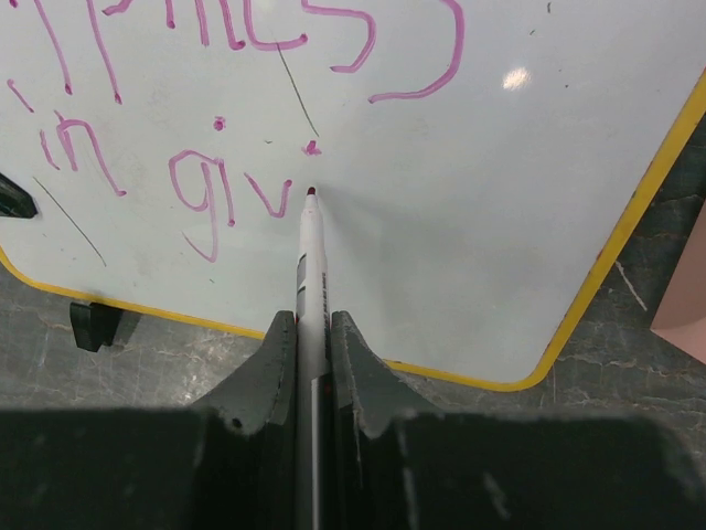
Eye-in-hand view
estimated depth of the surface at (534,287) (centimetres): 21
d_depth(the surface at (118,405), the surface at (502,214)) (centimetres): 9
3D dist the surface at (267,40) to the surface at (65,215) (centimetres): 15
extra camera distance the surface at (501,299) compared to the surface at (517,87) (centimetres): 6
the surface at (65,215) depth value (centimetres): 23
